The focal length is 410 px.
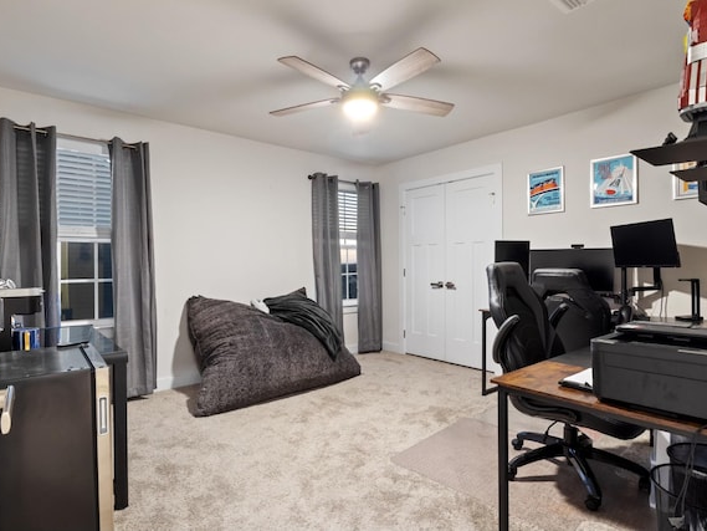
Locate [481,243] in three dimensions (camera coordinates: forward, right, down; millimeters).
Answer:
(4519, 1388, -242)

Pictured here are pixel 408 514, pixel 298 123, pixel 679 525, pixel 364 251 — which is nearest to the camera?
pixel 679 525

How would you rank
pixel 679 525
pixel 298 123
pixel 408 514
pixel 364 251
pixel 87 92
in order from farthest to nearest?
pixel 364 251, pixel 298 123, pixel 87 92, pixel 408 514, pixel 679 525

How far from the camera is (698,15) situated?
105 cm

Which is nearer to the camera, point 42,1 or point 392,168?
point 42,1

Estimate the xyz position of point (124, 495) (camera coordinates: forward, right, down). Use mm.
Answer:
(2002, -1110, 1116)

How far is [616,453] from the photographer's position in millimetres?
2558

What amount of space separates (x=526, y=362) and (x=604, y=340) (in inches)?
32.3

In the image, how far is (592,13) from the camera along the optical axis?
223cm

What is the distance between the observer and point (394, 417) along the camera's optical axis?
124 inches

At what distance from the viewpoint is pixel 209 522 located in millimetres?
1890

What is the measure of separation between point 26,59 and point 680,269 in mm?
4787

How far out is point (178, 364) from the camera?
12.9 ft

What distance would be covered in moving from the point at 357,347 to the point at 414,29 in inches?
151

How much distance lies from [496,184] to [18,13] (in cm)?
395

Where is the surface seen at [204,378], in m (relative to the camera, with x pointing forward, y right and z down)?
(3.33, -1.20, 0.91)

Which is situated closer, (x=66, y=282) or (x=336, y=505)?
(x=336, y=505)

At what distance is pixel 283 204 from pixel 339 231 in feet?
2.72

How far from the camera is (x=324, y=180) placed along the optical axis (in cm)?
496

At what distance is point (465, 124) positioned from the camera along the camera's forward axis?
13.2 feet

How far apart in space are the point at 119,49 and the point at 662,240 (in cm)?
375

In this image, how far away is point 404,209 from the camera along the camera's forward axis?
5308 mm

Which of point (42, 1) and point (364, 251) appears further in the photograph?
point (364, 251)
